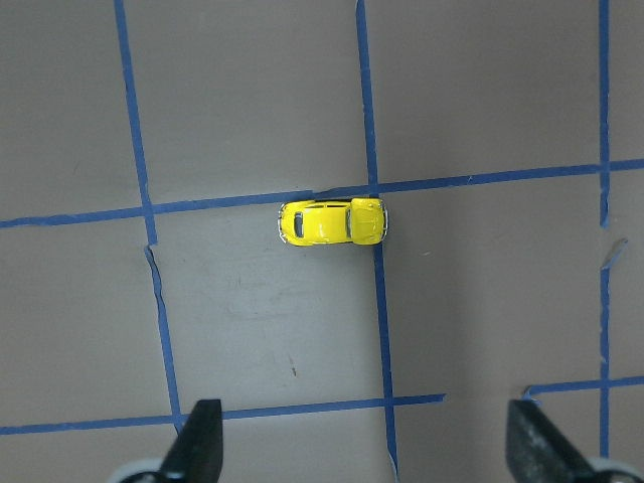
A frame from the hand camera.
The spot at pixel <124, 200> sits 0.49 m from the camera.
The spot at pixel <65, 205> sits 0.49 m from the camera.
The spot at pixel <438, 461> sits 0.53 m from the camera.
The spot at pixel <237, 273> sits 0.50 m from the camera.
